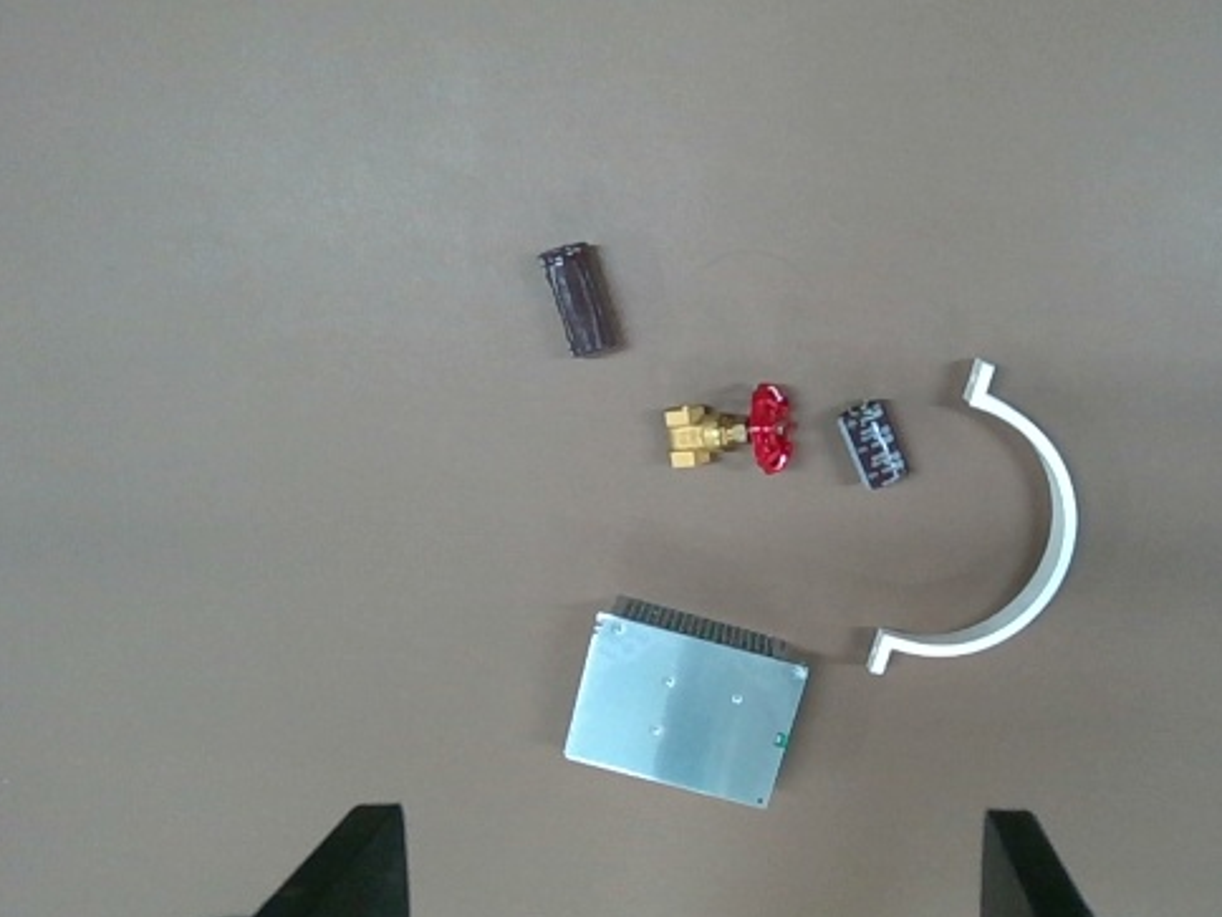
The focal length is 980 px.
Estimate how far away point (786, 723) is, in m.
0.59
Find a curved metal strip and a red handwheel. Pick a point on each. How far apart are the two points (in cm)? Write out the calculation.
Curved metal strip: at (1026, 607), depth ≈ 58.7 cm
Red handwheel: at (773, 407), depth ≈ 54.9 cm
Difference across the image ≈ 19.2 cm
Depth difference = 58.7 − 54.9 = 3.8 cm
Straight-line distance = √(difference across the image² + depth difference²) = √(19.2² + 3.8²) = 19.6 cm
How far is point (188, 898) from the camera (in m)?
0.67
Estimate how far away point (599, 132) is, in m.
0.56
